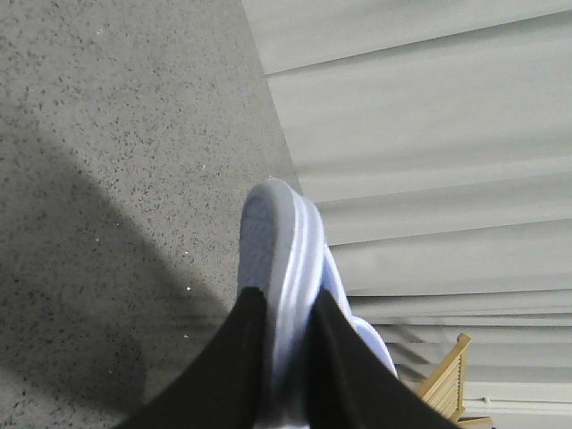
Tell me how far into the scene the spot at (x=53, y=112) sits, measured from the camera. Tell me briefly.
About 8.9 inches from the camera.
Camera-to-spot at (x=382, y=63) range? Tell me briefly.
About 21.6 inches.
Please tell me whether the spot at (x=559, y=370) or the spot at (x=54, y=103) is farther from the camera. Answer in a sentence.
The spot at (x=559, y=370) lies farther out.
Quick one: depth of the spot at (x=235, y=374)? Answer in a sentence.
The spot at (x=235, y=374) sits about 2.9 inches away.
